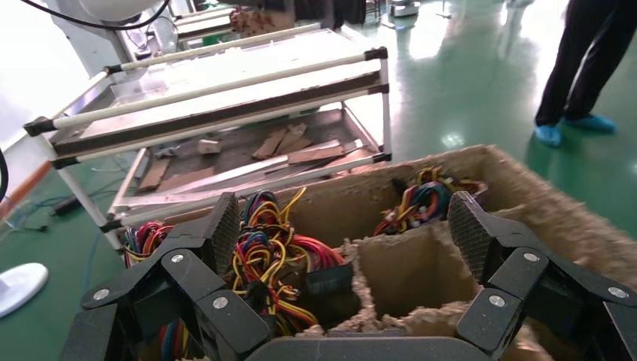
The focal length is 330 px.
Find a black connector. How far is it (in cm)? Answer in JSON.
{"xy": [330, 280], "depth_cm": 29.6}
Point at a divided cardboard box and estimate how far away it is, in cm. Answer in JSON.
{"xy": [415, 286], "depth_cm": 35.3}
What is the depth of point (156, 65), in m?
1.482
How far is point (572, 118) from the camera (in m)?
2.035
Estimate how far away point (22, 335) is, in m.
1.547
